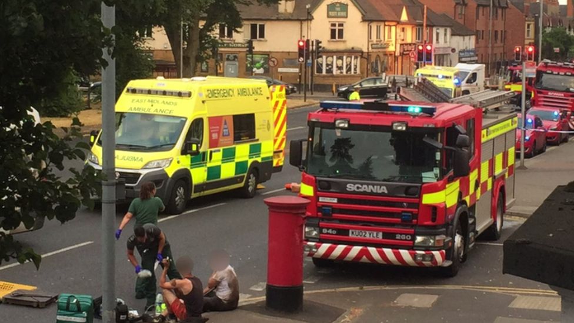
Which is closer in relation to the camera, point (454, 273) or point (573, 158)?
point (454, 273)

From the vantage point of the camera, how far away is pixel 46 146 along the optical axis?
5945mm

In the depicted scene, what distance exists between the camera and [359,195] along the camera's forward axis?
13.9m

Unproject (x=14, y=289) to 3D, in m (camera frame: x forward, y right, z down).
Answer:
(13.18, -3.58, 1.68)

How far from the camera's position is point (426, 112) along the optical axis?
557 inches

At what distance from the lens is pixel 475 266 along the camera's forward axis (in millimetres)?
15977

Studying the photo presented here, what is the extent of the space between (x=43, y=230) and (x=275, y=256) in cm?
643

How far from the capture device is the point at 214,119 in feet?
68.6

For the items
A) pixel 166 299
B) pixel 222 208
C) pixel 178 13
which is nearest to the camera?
pixel 166 299

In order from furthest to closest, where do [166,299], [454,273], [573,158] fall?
[573,158], [454,273], [166,299]

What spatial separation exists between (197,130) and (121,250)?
4574mm

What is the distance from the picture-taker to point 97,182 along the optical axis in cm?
620

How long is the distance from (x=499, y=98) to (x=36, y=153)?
45.1ft

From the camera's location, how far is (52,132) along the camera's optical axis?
240 inches

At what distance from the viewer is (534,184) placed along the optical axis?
1074 inches

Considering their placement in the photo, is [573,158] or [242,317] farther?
[573,158]

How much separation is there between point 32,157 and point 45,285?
8309mm

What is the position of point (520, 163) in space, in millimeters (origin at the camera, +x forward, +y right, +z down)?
(31547, 7327, 74)

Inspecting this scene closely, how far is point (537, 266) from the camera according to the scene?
473cm

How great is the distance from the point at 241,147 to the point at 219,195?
1577 millimetres

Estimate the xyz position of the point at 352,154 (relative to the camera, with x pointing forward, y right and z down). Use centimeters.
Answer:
(1409, 92, -10)

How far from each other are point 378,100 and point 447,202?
2035 millimetres

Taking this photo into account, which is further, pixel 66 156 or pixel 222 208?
pixel 222 208
